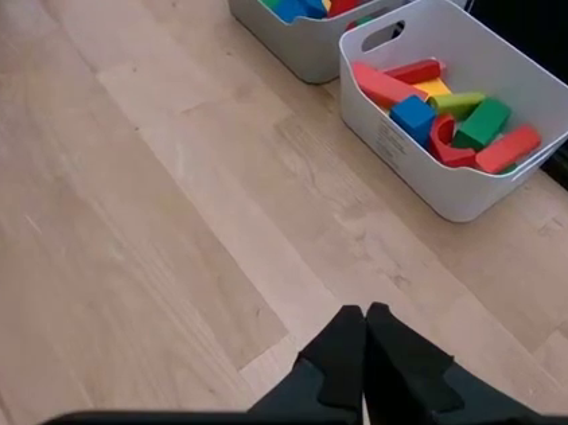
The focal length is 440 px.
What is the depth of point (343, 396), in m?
0.061
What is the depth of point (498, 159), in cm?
39.5
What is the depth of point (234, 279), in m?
0.358
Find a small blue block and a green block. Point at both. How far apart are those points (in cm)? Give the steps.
Small blue block: pixel (412, 114), depth ≈ 37.1 cm
Green block: pixel (478, 129), depth ≈ 40.9 cm
Offset across the image ≈ 7.0 cm
Depth offset = 40.9 − 37.1 = 3.8 cm
Total distance = √(offset across the image² + depth offset²) = √(7.0² + 3.8²) = 8.0 cm
